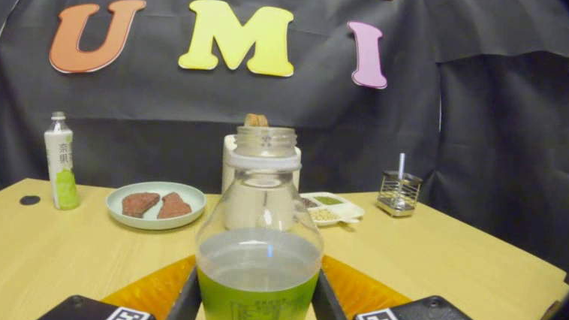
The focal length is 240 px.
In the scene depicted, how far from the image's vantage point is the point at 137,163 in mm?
567

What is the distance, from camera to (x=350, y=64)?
0.736 meters

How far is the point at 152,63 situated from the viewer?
539 mm

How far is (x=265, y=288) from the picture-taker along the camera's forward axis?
9.0 cm

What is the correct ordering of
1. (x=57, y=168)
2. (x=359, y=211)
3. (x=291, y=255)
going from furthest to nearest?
(x=359, y=211) > (x=57, y=168) > (x=291, y=255)

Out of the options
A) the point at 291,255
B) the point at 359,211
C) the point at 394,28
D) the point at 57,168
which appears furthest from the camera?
the point at 394,28

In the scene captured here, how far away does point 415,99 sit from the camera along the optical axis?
2.777 feet

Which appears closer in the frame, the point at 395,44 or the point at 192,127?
the point at 192,127

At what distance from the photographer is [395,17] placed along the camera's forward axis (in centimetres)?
77.8

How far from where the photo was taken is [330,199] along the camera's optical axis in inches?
23.32

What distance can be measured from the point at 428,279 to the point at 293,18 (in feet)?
2.754

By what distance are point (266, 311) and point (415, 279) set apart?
11.57 inches

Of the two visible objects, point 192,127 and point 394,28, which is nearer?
point 192,127

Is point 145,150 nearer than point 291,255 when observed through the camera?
No

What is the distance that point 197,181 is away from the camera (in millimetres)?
630

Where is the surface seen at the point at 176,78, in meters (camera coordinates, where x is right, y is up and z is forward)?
(-0.286, 0.254, 0.571)

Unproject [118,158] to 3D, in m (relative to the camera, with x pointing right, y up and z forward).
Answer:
(-0.448, 0.003, 0.544)

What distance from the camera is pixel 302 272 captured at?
0.322 ft

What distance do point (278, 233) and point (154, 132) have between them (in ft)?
1.948

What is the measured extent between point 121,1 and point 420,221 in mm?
1116

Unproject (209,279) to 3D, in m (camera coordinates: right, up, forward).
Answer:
(-0.033, -0.064, 0.096)

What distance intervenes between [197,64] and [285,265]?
649 mm

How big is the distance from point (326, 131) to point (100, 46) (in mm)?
756
